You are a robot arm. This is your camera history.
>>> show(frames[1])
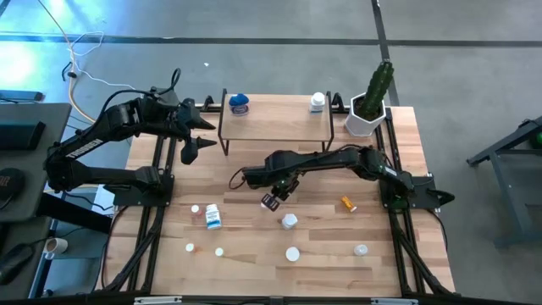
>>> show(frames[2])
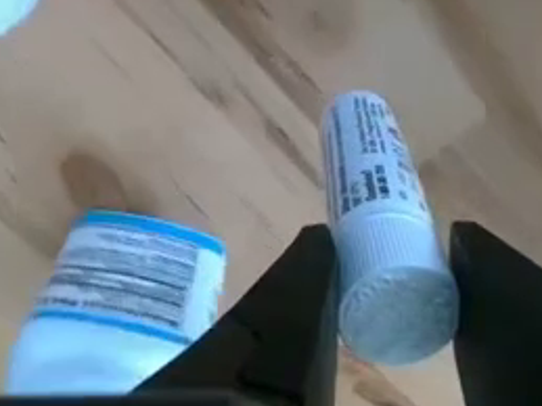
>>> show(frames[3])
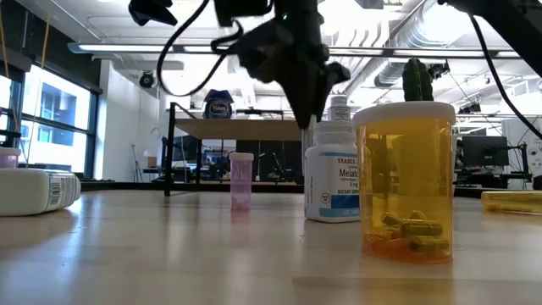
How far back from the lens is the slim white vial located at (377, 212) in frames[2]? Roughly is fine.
10 cm from the camera.
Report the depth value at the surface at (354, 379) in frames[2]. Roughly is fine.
I'd estimate 26 cm.
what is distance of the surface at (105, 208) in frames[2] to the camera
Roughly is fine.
Estimated at 22 cm.
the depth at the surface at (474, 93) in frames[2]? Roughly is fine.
About 20 cm.
